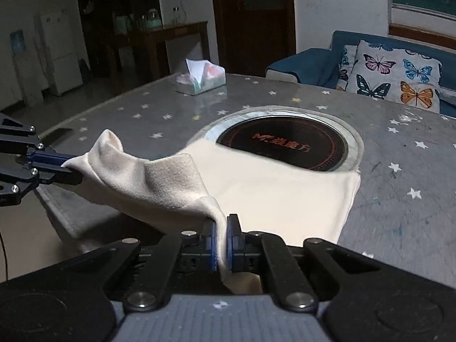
How about the tissue box at x=200, y=78, does it exceed 0.06 metres across? Write 1 for yes and 0 for no.
1

Okay, the grey star-patterned table at x=420, y=195 versus the tissue box at x=200, y=78: which one's closer to the camera?
the grey star-patterned table

Tell me how far it is between the grey star-patterned table at x=420, y=195 and the round black hotplate at x=283, y=146. I need it in m.
approximately 0.250 metres

Can you tell me which is farther away, the cream garment at x=279, y=191 or the round black hotplate at x=283, y=146?
the round black hotplate

